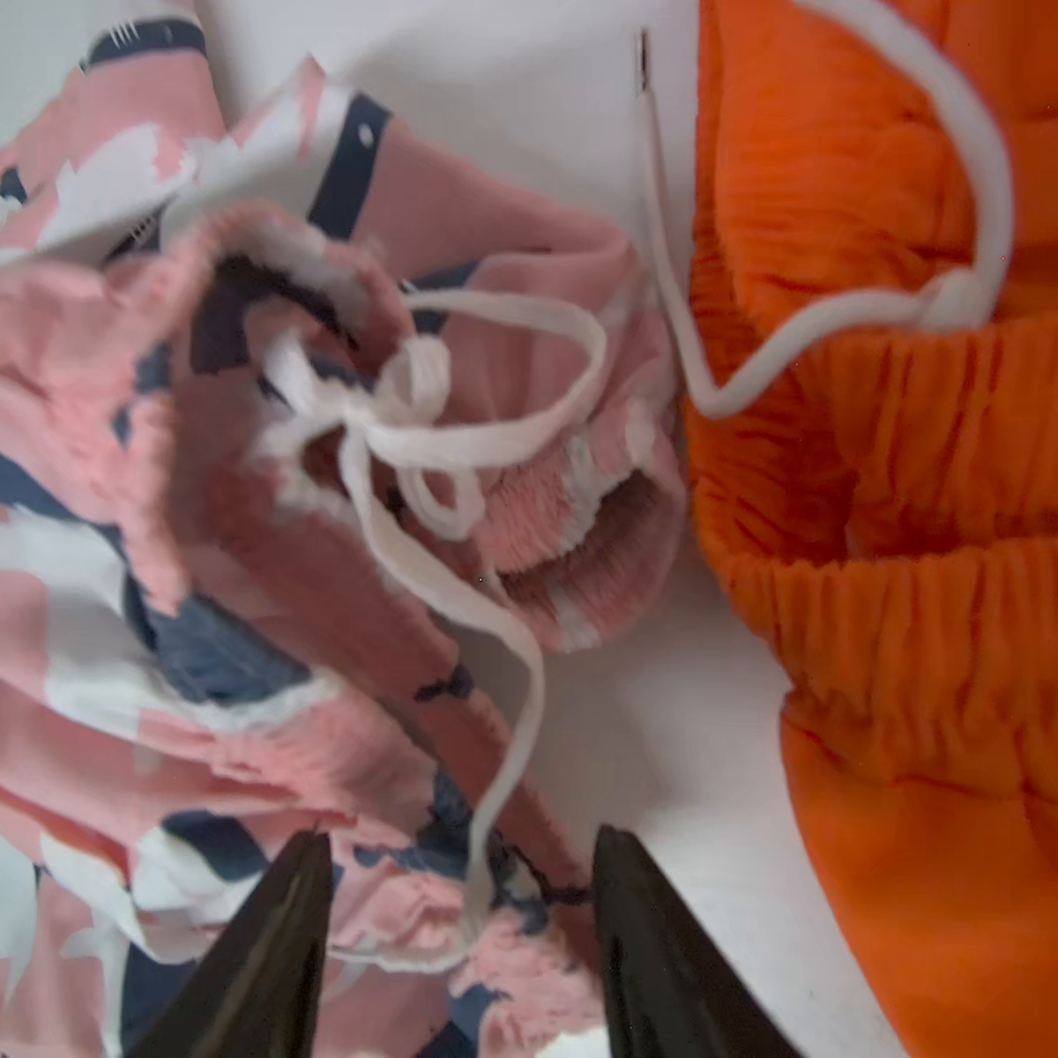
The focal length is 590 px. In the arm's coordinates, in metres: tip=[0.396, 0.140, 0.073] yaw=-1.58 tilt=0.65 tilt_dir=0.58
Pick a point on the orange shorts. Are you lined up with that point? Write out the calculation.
Orange shorts: at (1020, 594)
Going straight down, the gripper lands at: (465, 848)
Error right in the image: about 0.084 m
Error up in the image: about 0.042 m
Image right, in the arm's axes = (cos(yaw), sin(yaw)) = (cos(-1.58), sin(-1.58)) = (-0.009, -1.000)
Image up, in the arm's axes = (-sin(yaw), cos(yaw)) = (1.000, -0.009)
Move = error right * image right + error up * image up = 0.084 * (-0.009, -1.000) + 0.042 * (1.000, -0.009) = (0.041, -0.084) m
Goal = tip + move = (0.396, 0.140) + (0.041, -0.084) = (0.437, 0.056) m
Distance to move = sqrt(0.041^2 + (-0.084)^2) = 0.093 m
Lined up (within 0.02 m)? 0.093 >= 0.02, so no
